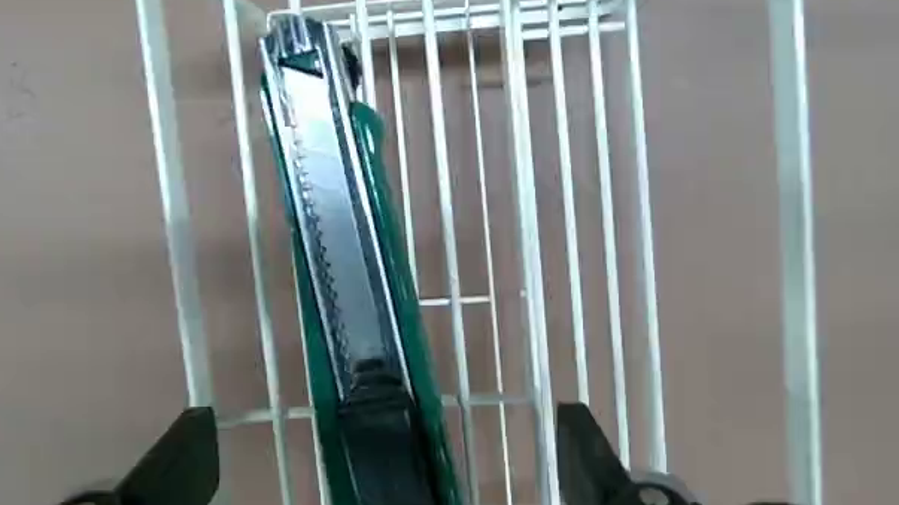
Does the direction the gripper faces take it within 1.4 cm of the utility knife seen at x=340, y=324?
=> No
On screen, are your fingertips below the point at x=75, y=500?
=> No
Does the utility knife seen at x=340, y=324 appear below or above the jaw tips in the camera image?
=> Above
